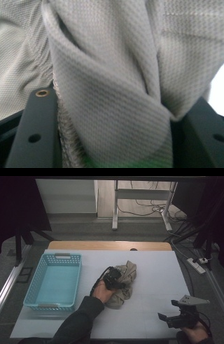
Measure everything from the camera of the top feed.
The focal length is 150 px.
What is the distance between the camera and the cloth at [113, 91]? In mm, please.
Roughly 60 mm.

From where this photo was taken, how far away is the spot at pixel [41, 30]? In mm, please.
Roughly 99 mm.

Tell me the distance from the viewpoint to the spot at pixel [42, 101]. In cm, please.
Roughly 7 cm.

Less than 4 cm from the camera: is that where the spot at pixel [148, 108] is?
No.

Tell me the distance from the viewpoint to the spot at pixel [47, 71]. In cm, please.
Roughly 10 cm.

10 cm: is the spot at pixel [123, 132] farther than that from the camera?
No.

